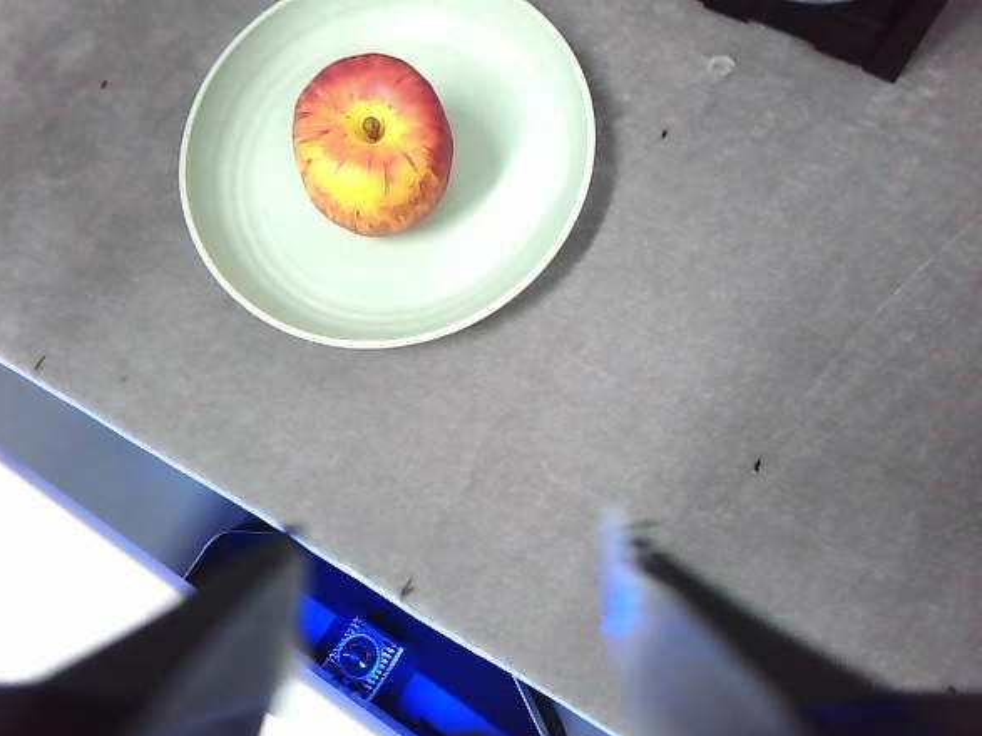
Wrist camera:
**Question:** In gripper-forward terms, how far away is the green plate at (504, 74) from the tips?
**Answer:** 29.9 cm.

**Question:** Find the gripper displacement, left-right and up-down in the camera view, that aligns it with the apple.
**Answer:** Left 3.5 cm / up 5.7 cm.

**Question:** Exercise: find the lateral displacement from the fingertips to the green plate.
**Answer:** Right 2.3 cm.

